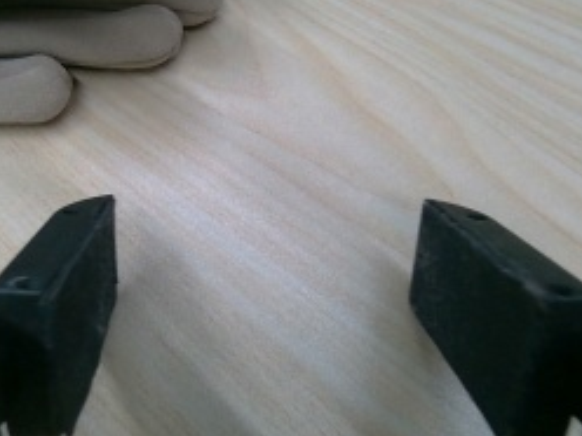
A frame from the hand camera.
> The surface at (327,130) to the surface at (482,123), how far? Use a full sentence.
Taking depth into account, the surface at (327,130) and the surface at (482,123) are 4.1 centimetres apart.
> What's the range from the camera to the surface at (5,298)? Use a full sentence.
Judging by eye, the surface at (5,298) is 5.9 centimetres from the camera.
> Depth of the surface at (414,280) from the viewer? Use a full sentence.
The depth at the surface at (414,280) is 11.4 centimetres.
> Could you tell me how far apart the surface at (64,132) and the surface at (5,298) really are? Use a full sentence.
The surface at (64,132) and the surface at (5,298) sit about 7.5 centimetres from each other.
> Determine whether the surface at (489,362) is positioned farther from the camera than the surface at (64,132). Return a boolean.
False
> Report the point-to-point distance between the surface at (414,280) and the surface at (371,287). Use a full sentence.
The estimated distance from the surface at (371,287) to the surface at (414,280) is 0.9 centimetres.
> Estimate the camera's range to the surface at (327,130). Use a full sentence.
The surface at (327,130) appears at a camera distance of 13.4 centimetres.
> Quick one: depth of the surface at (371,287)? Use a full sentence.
Measured from the camera, the surface at (371,287) is 11.6 centimetres away.
